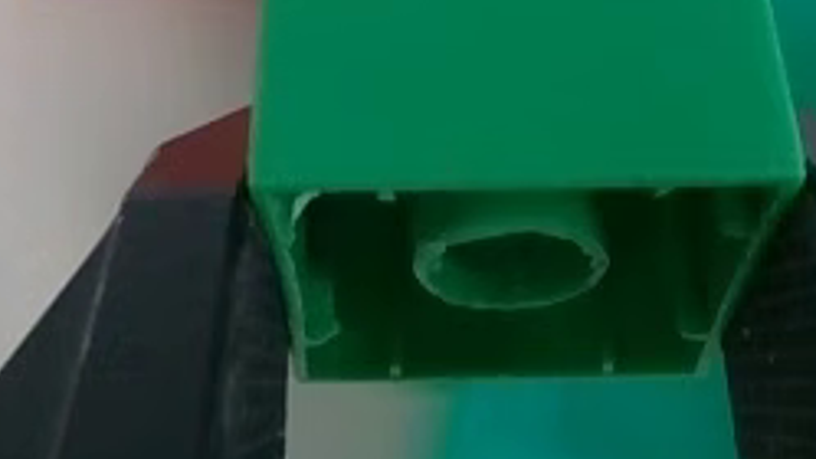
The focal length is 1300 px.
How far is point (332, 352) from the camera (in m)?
0.091
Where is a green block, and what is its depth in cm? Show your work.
Position in the image: (522, 44)
Edge pixels: (260, 50), (778, 50)
Apparent size = 778 - 260 = 518 px
Actual size ≈ 3.3 cm
Distance from the camera = focal length · actual size / apparent size = 1300 · 3.3 / 518 = 8.3 cm
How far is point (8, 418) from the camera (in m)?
0.065
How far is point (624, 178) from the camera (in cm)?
7.7
